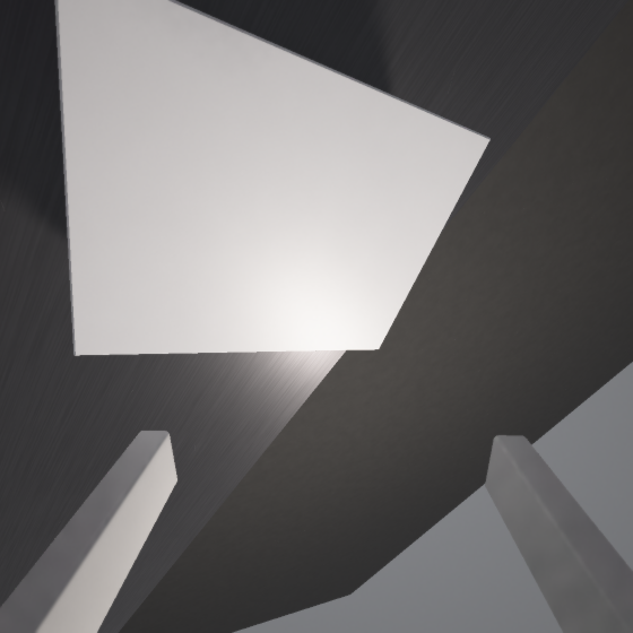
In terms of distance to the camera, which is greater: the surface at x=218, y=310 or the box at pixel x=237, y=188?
The surface at x=218, y=310, by depth.
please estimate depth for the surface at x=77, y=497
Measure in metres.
Looks like 0.366 metres.
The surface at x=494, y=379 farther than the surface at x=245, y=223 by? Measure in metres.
Close to 2.344 metres.
